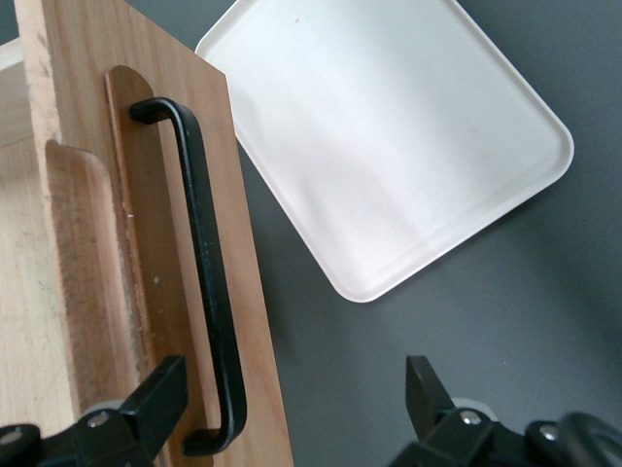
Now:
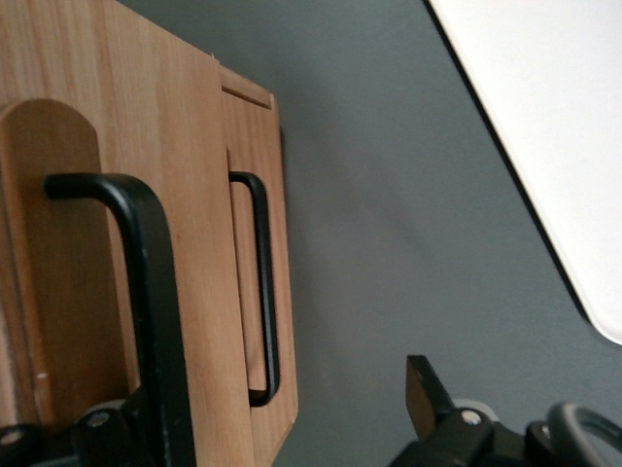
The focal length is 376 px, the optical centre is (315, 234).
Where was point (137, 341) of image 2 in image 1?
on the gripper
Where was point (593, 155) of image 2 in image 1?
[314, 168]
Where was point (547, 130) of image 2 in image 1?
[285, 157]
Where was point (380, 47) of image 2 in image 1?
hidden
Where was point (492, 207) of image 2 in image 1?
[264, 216]
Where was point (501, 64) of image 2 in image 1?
[251, 119]
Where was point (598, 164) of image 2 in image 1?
[318, 174]
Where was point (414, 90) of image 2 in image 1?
hidden
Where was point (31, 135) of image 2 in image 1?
moved
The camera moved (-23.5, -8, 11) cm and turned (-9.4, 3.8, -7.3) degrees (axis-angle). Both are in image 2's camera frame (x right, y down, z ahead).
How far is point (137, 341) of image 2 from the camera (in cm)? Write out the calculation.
Match in image 1: it moves with the camera, so can't triangulate
Depth ≈ 10.2 cm
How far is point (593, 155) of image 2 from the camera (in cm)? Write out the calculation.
Match in image 1: (314, 168)
Lens distortion: small
Without the rotation = (314, 168) rotated by (9.4, -3.8, 7.3) degrees = (301, 101)
Shift in x = 301 - 593 = -292 px
Pixels from centre = 301 - 315 = -14 px
Depth = (focal length · move right - pixels from centre · move ahead) / shift = (376 · (-23.5) - (-14) · 11) / (-292) = (-8836 - (-154)) / (-292) = -8682 / (-292) = 29.7 cm
